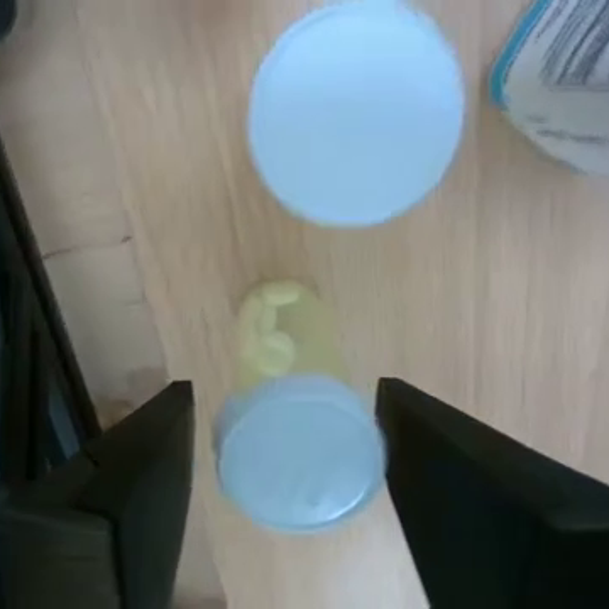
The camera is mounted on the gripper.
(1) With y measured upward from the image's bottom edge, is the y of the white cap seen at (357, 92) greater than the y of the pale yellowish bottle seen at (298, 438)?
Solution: yes
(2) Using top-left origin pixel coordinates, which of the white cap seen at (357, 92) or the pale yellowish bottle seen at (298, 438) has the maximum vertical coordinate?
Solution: the pale yellowish bottle
